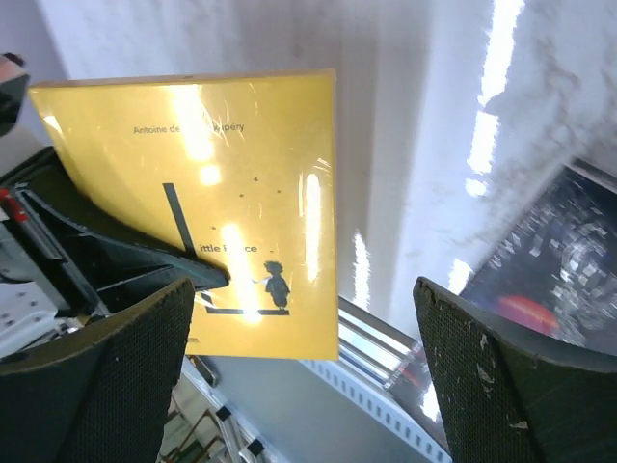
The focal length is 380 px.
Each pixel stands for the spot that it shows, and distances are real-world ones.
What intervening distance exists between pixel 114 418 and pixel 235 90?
0.138 metres

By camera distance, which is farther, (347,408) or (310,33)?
(347,408)

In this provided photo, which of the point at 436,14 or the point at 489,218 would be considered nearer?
the point at 436,14

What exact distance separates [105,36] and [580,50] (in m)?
0.462

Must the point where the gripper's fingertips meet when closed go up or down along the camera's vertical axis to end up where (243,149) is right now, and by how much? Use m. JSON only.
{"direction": "up", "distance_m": 0.062}

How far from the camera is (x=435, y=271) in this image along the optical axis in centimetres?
24.5

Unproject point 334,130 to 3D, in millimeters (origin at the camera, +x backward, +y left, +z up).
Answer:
(-177, -13, 48)

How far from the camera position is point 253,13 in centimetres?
25.5

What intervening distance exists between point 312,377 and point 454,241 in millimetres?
284

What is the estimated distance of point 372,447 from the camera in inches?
16.40

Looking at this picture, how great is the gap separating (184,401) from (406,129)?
5.789 m

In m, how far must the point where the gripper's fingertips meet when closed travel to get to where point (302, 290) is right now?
0.097

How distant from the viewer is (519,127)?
0.565ft

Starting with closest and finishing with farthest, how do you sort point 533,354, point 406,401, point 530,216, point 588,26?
point 533,354, point 588,26, point 530,216, point 406,401

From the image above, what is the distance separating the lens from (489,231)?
206 mm

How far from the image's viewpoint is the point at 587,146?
15.7 centimetres

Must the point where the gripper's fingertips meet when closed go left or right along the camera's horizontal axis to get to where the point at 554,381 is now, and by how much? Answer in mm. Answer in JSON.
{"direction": "right", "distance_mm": 45}

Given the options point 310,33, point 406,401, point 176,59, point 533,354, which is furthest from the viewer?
point 176,59

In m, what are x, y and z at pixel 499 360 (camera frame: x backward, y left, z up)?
(-0.083, -0.043, -0.028)

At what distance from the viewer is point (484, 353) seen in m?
0.091

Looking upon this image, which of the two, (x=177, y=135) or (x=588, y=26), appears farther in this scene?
(x=177, y=135)

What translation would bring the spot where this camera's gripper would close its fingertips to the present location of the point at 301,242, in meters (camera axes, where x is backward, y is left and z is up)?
(-0.070, 0.001, 0.015)

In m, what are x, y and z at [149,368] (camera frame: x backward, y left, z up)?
(-0.107, 0.045, -0.039)

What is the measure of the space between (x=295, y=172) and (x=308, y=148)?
1.5 centimetres

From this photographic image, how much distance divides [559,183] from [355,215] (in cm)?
13.8

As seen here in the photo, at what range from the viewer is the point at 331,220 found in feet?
0.677

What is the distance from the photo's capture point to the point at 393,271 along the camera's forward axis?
27.2cm
